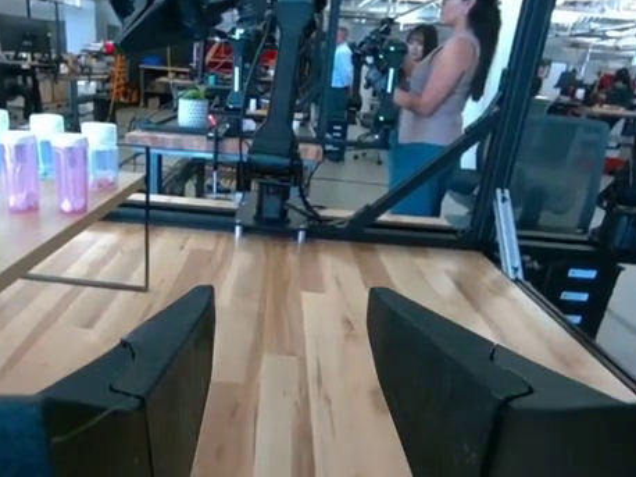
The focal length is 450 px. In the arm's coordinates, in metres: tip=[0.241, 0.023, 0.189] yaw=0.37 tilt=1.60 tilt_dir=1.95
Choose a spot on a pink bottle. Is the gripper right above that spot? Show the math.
Pink bottle: at (20, 170)
Where the gripper would land: below the image
Error right in the image ≈ -0.198 m
Error up in the image ≈ 0.247 m
Image right, in the arm's axes = (cos(yaw), sin(yaw)) = (cos(0.37), sin(0.37)) = (0.932, 0.362)
Image up, in the arm's axes = (-sin(yaw), cos(yaw)) = (-0.362, 0.932)
Move = error right × image right + error up × image up = -0.198 × (0.932, 0.362) + 0.247 × (-0.362, 0.932) = (-0.274, 0.159) m
Target = tip + move = (0.241, 0.023) + (-0.274, 0.159) = (-0.033, 0.182) m
Distance to move = √((-0.274)² + 0.159²) = 0.317 m
Lined up (within 0.02 m)? 0.317 ≥ 0.02, so no
